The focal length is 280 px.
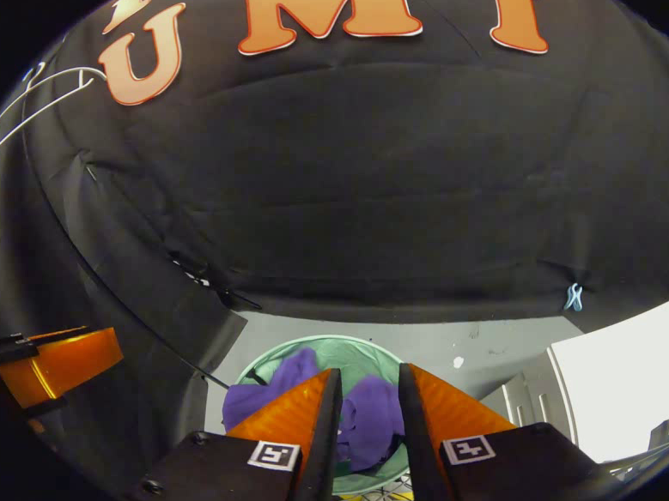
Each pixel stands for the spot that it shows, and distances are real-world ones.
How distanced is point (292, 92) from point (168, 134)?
0.34m

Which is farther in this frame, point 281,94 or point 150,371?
point 150,371

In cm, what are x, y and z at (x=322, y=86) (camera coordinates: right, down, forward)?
(-3.4, -38.4, 47.1)

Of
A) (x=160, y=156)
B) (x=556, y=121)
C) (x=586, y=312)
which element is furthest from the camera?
(x=586, y=312)

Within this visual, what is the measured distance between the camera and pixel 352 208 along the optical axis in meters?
0.71

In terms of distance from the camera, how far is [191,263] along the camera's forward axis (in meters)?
0.94

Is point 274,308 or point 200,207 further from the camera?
point 274,308

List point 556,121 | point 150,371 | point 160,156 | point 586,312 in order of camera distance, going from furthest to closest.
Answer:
1. point 586,312
2. point 150,371
3. point 160,156
4. point 556,121

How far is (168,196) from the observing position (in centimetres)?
71.5

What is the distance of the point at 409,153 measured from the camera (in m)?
0.58

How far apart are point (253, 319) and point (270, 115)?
0.95 metres

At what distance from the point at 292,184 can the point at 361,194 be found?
17.8 centimetres

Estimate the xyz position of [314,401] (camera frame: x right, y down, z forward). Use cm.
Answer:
(-1.0, 7.6, 10.5)

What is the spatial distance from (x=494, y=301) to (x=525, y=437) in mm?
1102

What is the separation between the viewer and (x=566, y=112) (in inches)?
16.25

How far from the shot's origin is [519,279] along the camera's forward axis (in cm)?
86.3

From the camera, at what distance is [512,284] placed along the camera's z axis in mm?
887

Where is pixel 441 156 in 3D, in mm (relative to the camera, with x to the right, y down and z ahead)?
(247, -254, 575)

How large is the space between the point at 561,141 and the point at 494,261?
50.4 centimetres

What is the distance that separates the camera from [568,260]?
2.491 feet

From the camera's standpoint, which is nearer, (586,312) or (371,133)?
(371,133)

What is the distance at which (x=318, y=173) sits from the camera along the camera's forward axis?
64.0cm

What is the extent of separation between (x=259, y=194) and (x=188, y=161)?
228 mm
